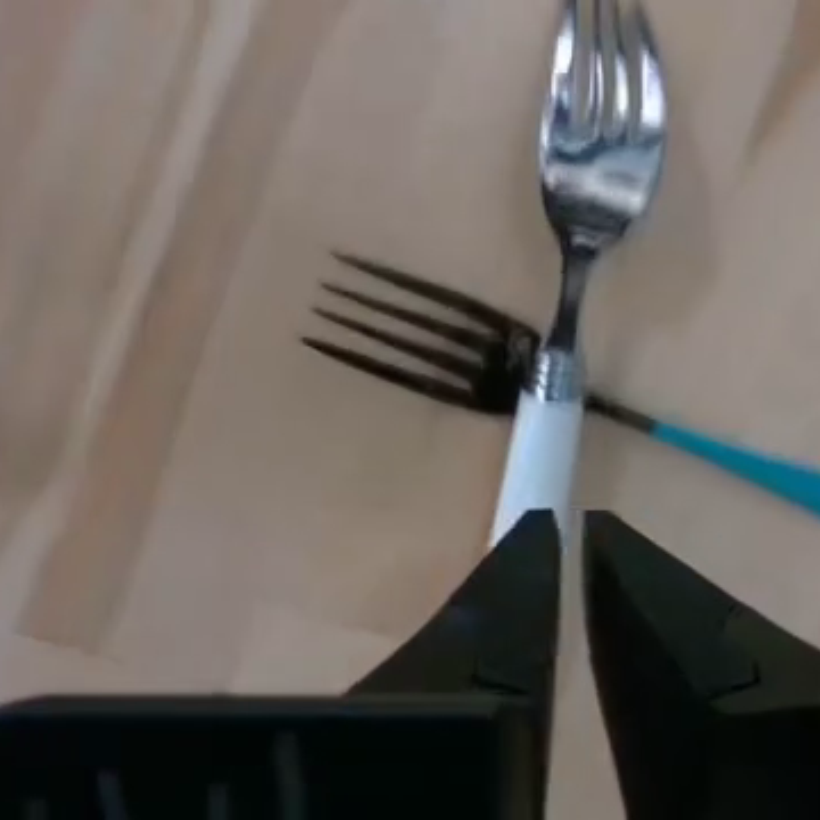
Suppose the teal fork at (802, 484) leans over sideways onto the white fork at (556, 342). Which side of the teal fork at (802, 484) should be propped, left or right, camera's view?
Left
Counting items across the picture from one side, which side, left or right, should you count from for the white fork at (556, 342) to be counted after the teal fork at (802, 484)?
Right
